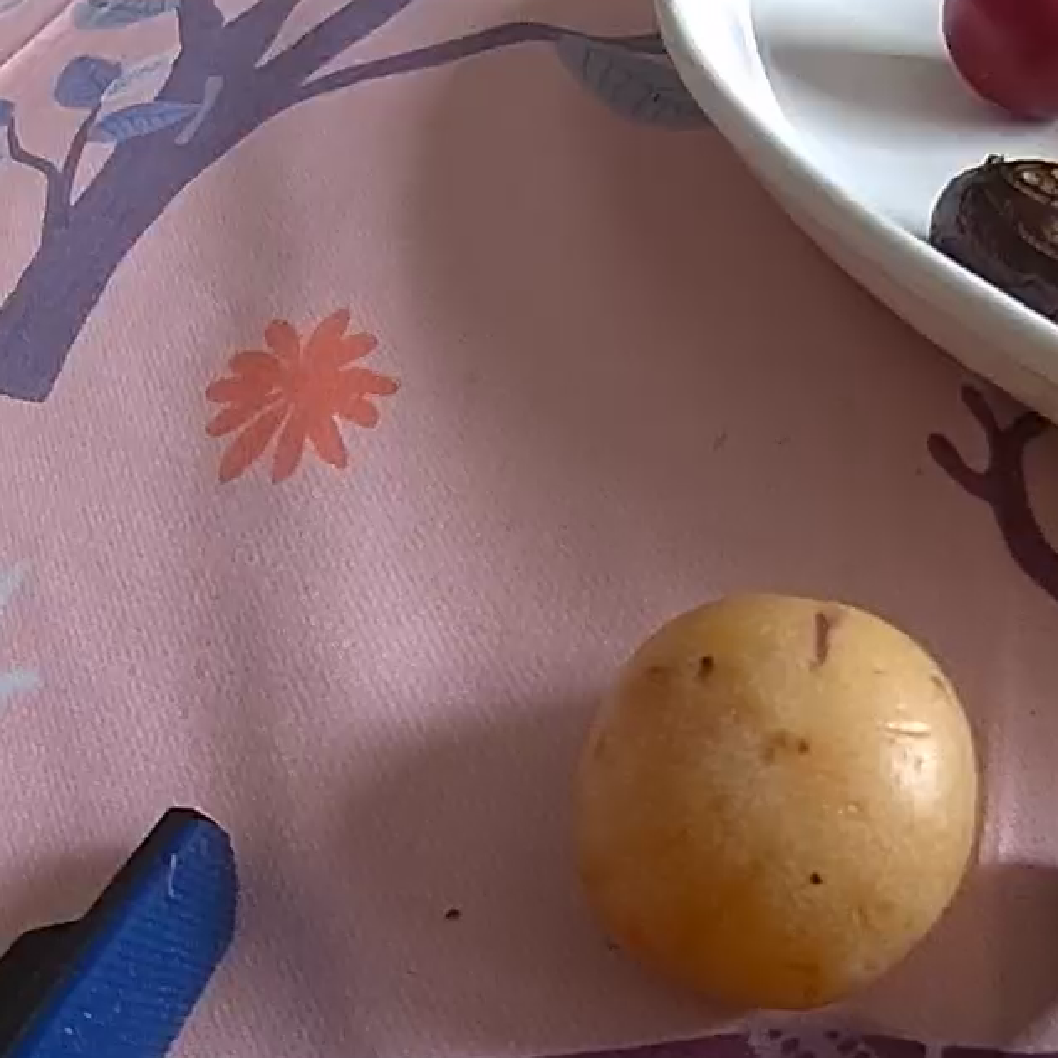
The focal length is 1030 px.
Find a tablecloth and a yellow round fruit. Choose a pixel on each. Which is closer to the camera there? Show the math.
Tablecloth: at (368, 138), depth ≈ 19.5 cm
Yellow round fruit: at (778, 800), depth ≈ 9.0 cm
Depths: 9.0 < 19.5
Closer: yellow round fruit
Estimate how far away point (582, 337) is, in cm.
16.0
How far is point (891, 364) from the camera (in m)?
0.158
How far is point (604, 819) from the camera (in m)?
0.096
